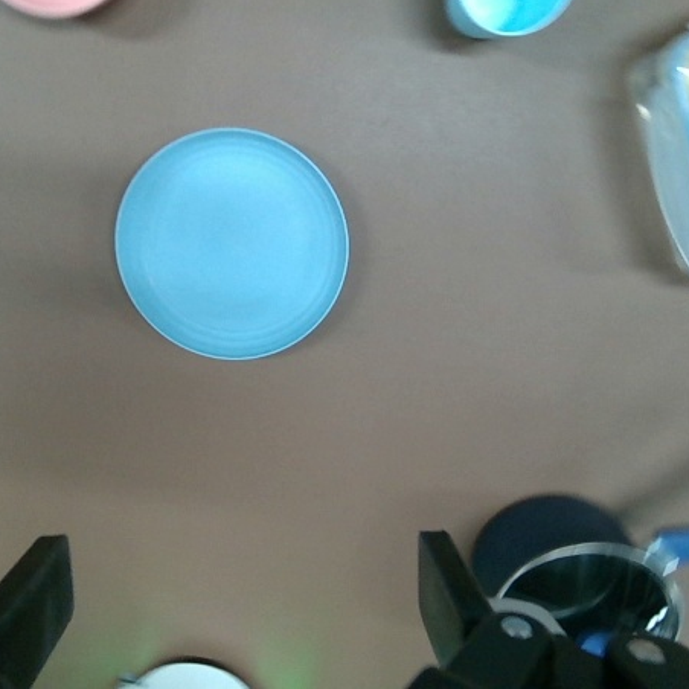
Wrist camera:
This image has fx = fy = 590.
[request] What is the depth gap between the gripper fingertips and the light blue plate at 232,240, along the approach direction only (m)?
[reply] Estimated 0.37 m.
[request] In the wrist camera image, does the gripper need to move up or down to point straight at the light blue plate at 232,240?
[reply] Up in the wrist-cam view.
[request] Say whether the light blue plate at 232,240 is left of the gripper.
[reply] Yes
